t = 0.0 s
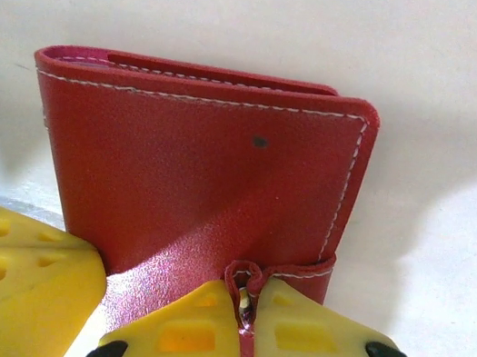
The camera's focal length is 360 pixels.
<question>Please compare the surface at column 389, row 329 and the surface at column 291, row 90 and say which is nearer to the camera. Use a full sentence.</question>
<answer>Weighing the surface at column 389, row 329 against the surface at column 291, row 90 for camera distance, the nearer is the surface at column 291, row 90.</answer>
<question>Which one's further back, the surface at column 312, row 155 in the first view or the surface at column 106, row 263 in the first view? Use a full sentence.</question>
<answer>Between the surface at column 312, row 155 in the first view and the surface at column 106, row 263 in the first view, the more distant from the lens is the surface at column 106, row 263 in the first view.</answer>
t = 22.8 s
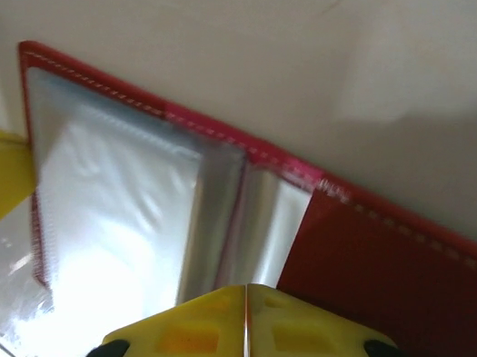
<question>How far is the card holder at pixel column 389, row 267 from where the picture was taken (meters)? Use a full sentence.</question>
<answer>The card holder at pixel column 389, row 267 is at a depth of 0.07m.</answer>
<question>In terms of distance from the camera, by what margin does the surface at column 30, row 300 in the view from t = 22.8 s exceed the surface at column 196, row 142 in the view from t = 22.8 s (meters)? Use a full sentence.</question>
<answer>The depth of the surface at column 30, row 300 in the view from t = 22.8 s exceeds that of the surface at column 196, row 142 in the view from t = 22.8 s by 0.10m.</answer>
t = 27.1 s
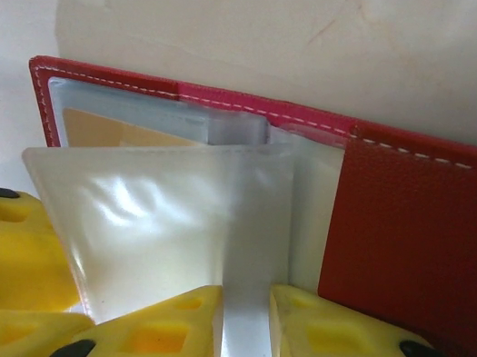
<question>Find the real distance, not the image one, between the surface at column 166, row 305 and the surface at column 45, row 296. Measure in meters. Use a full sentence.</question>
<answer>A straight line from the surface at column 166, row 305 to the surface at column 45, row 296 would be 0.05m long.</answer>
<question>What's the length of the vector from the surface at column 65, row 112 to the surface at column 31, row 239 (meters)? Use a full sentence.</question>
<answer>A string stretched from the surface at column 65, row 112 to the surface at column 31, row 239 would measure 0.04m.</answer>
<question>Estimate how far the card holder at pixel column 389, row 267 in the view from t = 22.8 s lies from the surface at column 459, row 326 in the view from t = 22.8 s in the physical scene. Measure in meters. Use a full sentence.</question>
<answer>The Euclidean distance from the surface at column 459, row 326 in the view from t = 22.8 s to the card holder at pixel column 389, row 267 in the view from t = 22.8 s measures 0.02m.</answer>
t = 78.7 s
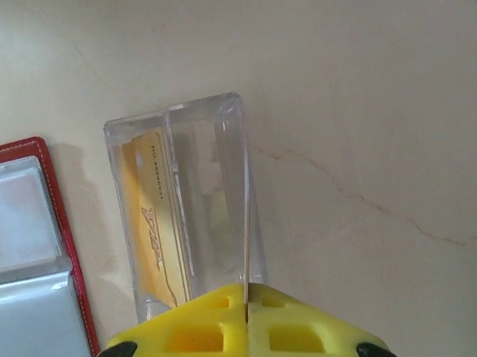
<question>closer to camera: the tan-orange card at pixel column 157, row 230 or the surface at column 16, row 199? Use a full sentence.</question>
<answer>Weighing the tan-orange card at pixel column 157, row 230 against the surface at column 16, row 199 for camera distance, the nearer is the tan-orange card at pixel column 157, row 230.</answer>
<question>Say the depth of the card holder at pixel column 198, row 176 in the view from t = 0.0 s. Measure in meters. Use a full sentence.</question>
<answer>The distance between the lens and the card holder at pixel column 198, row 176 in the view from t = 0.0 s is 0.08m.</answer>
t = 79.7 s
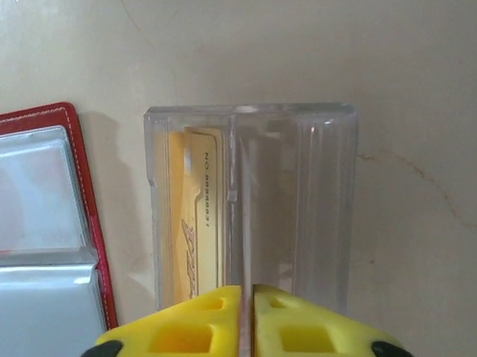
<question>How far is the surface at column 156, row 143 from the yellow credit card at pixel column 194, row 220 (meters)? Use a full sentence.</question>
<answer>The surface at column 156, row 143 and the yellow credit card at pixel column 194, row 220 are 0.04m apart.</answer>
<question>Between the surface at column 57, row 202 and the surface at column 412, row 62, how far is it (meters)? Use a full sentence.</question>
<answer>The straight-line distance between the surface at column 412, row 62 and the surface at column 57, row 202 is 0.17m.</answer>
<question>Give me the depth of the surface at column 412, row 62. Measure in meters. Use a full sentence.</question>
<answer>From the lens, the surface at column 412, row 62 is about 0.13m away.</answer>
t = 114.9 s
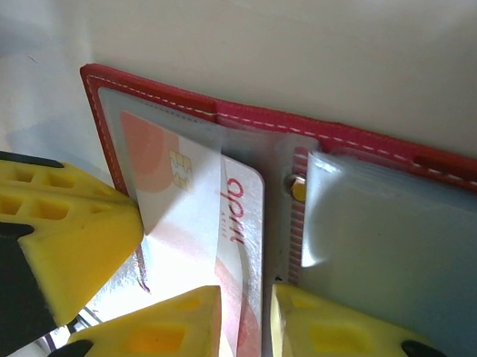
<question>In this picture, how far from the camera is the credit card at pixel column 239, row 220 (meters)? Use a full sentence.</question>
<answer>From the lens, the credit card at pixel column 239, row 220 is about 0.09m away.</answer>
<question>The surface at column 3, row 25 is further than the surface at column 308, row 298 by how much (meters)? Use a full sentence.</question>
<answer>The surface at column 3, row 25 is more remote from the camera than the surface at column 308, row 298 by 0.06m.</answer>
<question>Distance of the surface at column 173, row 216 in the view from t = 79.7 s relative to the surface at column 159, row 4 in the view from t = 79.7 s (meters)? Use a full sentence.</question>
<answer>The straight-line distance between the surface at column 159, row 4 in the view from t = 79.7 s and the surface at column 173, row 216 in the view from t = 79.7 s is 0.09m.</answer>
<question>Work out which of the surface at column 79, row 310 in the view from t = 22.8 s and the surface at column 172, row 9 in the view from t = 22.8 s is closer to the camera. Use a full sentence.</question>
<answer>Of the surface at column 79, row 310 in the view from t = 22.8 s and the surface at column 172, row 9 in the view from t = 22.8 s, the lower depth value goes to the surface at column 172, row 9 in the view from t = 22.8 s.</answer>
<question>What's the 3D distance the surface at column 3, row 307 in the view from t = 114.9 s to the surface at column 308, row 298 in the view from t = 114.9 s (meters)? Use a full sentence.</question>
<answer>Going straight from the surface at column 3, row 307 in the view from t = 114.9 s to the surface at column 308, row 298 in the view from t = 114.9 s covers 0.09m.</answer>
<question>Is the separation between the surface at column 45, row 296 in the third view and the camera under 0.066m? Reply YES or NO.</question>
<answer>NO</answer>
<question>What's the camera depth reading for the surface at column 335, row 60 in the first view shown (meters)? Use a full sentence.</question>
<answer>The distance between the lens and the surface at column 335, row 60 in the first view shown is 0.08m.</answer>
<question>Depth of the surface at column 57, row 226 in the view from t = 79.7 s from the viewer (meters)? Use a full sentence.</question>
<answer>The surface at column 57, row 226 in the view from t = 79.7 s appears at a camera distance of 0.18m.</answer>
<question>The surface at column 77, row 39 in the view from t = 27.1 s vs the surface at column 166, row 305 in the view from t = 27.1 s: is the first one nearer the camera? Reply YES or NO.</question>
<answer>NO</answer>
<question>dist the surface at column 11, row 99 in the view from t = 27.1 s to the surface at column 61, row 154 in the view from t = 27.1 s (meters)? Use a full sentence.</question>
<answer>From the surface at column 11, row 99 in the view from t = 27.1 s to the surface at column 61, row 154 in the view from t = 27.1 s it is 0.07m.</answer>
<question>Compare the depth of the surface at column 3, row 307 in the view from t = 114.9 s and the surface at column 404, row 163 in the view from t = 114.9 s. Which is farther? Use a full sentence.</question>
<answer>For the surface at column 3, row 307 in the view from t = 114.9 s versus the surface at column 404, row 163 in the view from t = 114.9 s, the deeper object is the surface at column 3, row 307 in the view from t = 114.9 s.</answer>
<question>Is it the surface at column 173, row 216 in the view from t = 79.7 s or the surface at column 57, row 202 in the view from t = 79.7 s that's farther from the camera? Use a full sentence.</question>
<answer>Comparing the surface at column 173, row 216 in the view from t = 79.7 s with the surface at column 57, row 202 in the view from t = 79.7 s, the object at greater depth is the surface at column 57, row 202 in the view from t = 79.7 s.</answer>
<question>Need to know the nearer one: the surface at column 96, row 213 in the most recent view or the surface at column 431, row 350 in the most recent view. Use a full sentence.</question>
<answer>Checking the surface at column 96, row 213 in the most recent view against the surface at column 431, row 350 in the most recent view, the one with less depth is the surface at column 431, row 350 in the most recent view.</answer>
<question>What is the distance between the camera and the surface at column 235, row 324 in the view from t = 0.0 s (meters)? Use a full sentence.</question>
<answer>The surface at column 235, row 324 in the view from t = 0.0 s sits 0.07m from the camera.</answer>
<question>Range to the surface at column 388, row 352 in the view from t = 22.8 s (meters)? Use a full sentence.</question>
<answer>The z-distance from the camera to the surface at column 388, row 352 in the view from t = 22.8 s is 0.06m.</answer>
